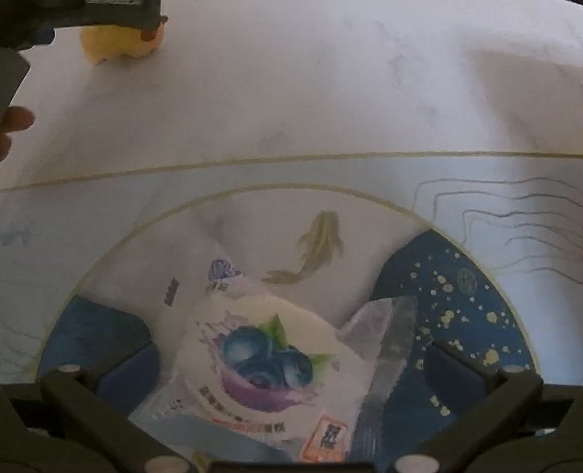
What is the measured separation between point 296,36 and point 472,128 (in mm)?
165

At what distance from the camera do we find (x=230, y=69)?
0.30 metres

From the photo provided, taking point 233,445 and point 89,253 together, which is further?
point 89,253

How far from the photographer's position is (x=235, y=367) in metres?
0.14

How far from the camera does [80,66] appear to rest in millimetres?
334

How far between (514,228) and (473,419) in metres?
0.17

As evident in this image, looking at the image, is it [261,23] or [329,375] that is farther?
[261,23]

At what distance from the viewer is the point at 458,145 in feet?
0.81

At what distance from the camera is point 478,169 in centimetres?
23.7

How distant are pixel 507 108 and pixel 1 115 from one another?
326 millimetres

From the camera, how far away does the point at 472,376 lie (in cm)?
9.6

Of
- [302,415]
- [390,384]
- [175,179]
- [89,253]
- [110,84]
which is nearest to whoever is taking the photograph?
[302,415]

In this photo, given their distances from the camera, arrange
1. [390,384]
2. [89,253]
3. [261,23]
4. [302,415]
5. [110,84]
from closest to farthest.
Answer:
[302,415], [390,384], [89,253], [110,84], [261,23]

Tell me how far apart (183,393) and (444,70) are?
28.5 cm

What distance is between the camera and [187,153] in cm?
25.7

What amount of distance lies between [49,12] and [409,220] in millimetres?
209

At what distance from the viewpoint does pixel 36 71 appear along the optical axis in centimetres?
34.2

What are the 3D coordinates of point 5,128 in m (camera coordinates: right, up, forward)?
(-0.165, 0.063, 0.200)

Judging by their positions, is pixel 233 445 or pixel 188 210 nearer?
pixel 233 445

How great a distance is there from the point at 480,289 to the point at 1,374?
0.25m

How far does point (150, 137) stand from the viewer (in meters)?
0.27

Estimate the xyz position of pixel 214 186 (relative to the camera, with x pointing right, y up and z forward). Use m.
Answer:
(-0.044, 0.029, 0.240)

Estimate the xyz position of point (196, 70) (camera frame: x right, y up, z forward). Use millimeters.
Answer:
(-73, 129, 307)
